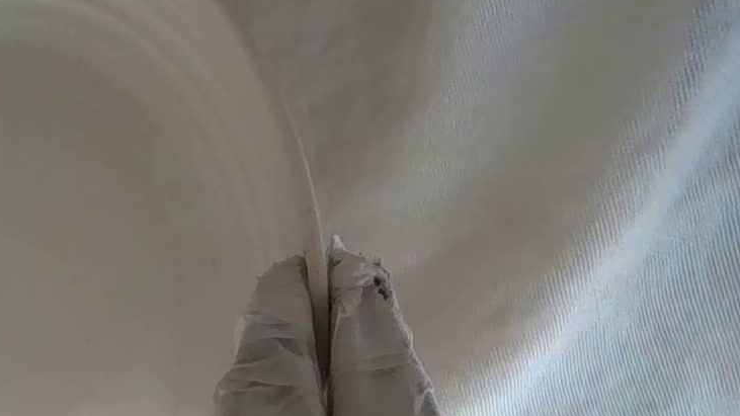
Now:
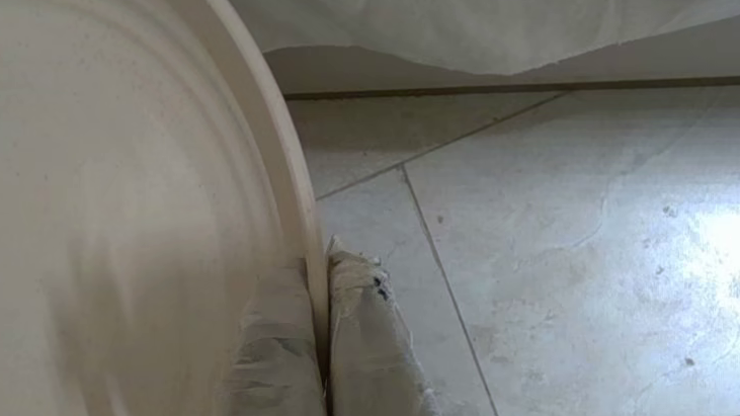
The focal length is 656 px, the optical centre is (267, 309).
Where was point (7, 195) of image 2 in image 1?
out of view
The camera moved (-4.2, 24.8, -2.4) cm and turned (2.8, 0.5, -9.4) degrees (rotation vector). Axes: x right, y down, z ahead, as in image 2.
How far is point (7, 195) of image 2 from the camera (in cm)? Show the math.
In image 1: out of view, so can't triangulate
Depth ≈ 17.7 cm
